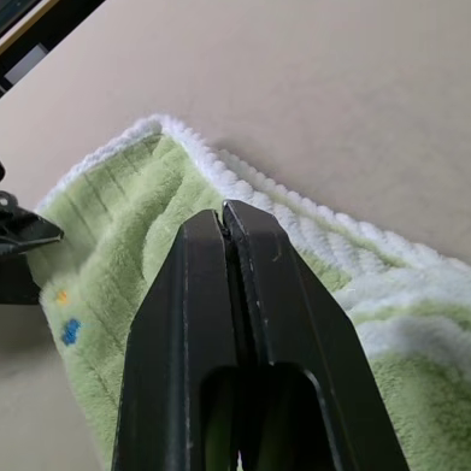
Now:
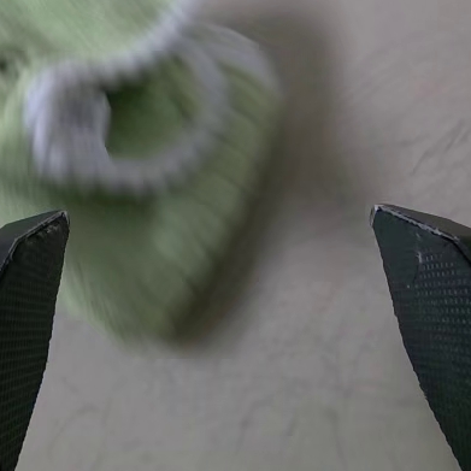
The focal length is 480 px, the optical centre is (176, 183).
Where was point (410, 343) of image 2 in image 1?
on the gripper
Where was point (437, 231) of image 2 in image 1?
on the gripper
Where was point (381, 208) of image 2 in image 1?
on the gripper
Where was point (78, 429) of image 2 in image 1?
out of view
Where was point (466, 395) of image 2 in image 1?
on the gripper
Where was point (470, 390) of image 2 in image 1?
on the gripper
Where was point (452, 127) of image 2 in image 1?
out of view
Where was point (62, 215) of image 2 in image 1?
on the gripper
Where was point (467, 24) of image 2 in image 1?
out of view
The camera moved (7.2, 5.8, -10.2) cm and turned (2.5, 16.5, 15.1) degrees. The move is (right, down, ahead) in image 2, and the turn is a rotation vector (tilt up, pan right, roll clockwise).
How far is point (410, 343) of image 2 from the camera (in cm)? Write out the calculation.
Same point in image 1: it moves with the camera, so can't triangulate
Estimated depth: about 8.7 cm
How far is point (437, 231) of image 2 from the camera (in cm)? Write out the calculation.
Same point in image 1: it moves with the camera, so can't triangulate
Estimated depth: about 7.9 cm
